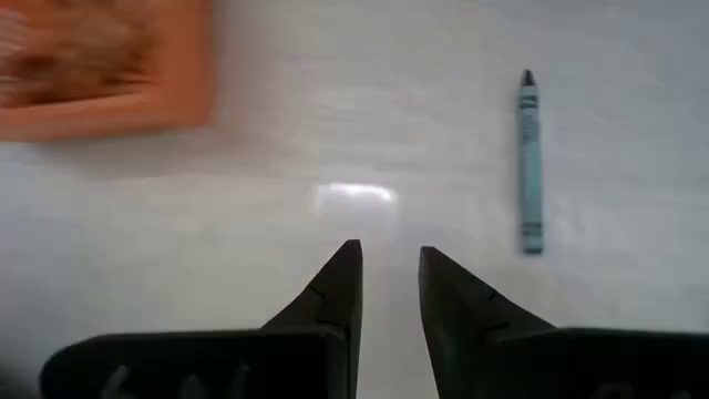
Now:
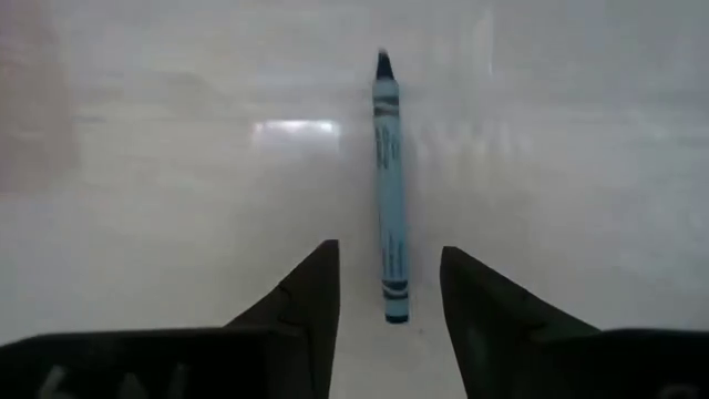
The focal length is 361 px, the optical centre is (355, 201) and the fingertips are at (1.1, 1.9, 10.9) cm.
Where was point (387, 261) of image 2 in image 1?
[528, 207]
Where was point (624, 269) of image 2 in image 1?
out of view
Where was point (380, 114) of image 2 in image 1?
[526, 107]
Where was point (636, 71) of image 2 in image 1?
out of view
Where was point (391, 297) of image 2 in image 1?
[533, 234]
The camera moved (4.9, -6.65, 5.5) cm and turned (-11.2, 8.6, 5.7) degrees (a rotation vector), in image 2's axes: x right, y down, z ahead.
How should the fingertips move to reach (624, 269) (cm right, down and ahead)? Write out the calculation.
Same point in image 1: out of view, so can't triangulate
Depth by eye ≈ 13.1 cm
Right of the camera = (x - centre x) · depth / focal length = (624 - 355) · 13.1 / 361 = 9.8 cm
Down from the camera = (y - centre y) · depth / focal length = (269 - 201) · 13.1 / 361 = 2.5 cm
Offset = (right, down, depth) - fingertips = (9.8, 2.5, 13.1) - (1.1, 1.9, 10.9) = (8.7, 0.6, 2.2) cm
Would closing now pinch that exact spot? no
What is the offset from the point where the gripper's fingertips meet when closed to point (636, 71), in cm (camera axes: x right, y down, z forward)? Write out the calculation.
Same point in image 1: out of view, so can't triangulate
Depth by eye ≈ 12.6 cm
Right of the camera = (x - centre x) · depth / focal length = (636 - 355) · 12.6 / 361 = 9.8 cm
Down from the camera = (y - centre y) · depth / focal length = (71 - 201) · 12.6 / 361 = -4.5 cm
Offset = (right, down, depth) - fingertips = (9.8, -4.5, 12.6) - (1.1, 1.9, 10.9) = (8.7, -6.4, 1.7) cm
Would closing now pinch that exact spot? no
